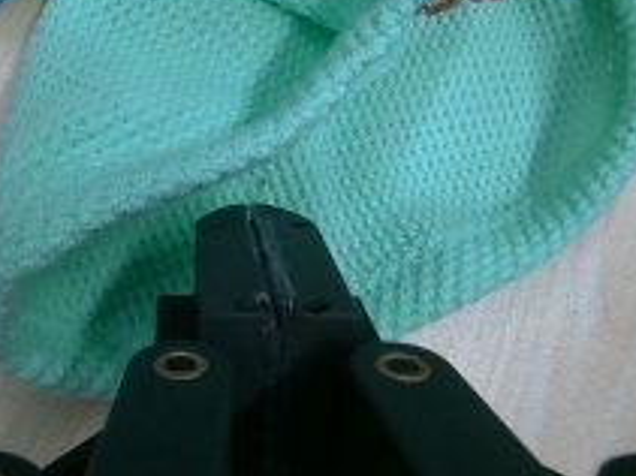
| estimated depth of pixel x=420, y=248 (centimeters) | 12 |
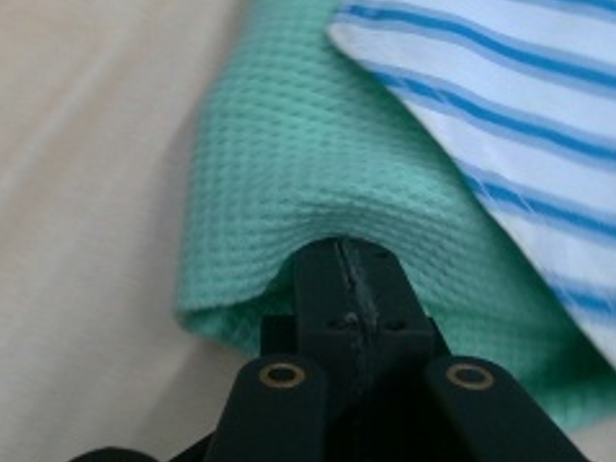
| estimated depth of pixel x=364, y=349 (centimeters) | 8 |
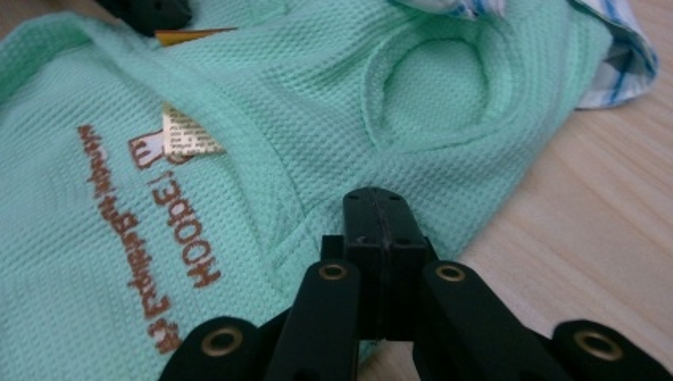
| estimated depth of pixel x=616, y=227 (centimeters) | 11 |
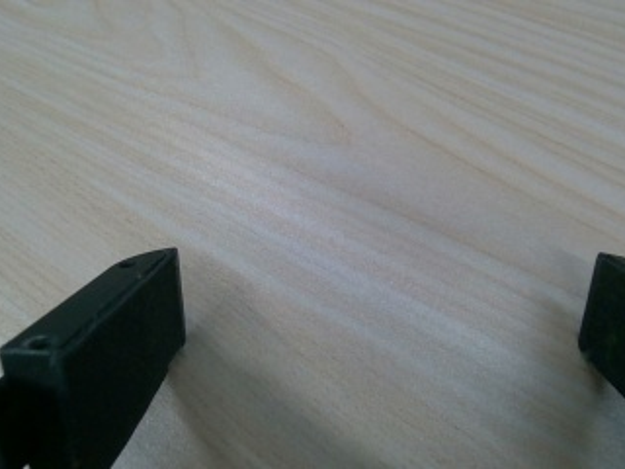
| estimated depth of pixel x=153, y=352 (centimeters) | 8 |
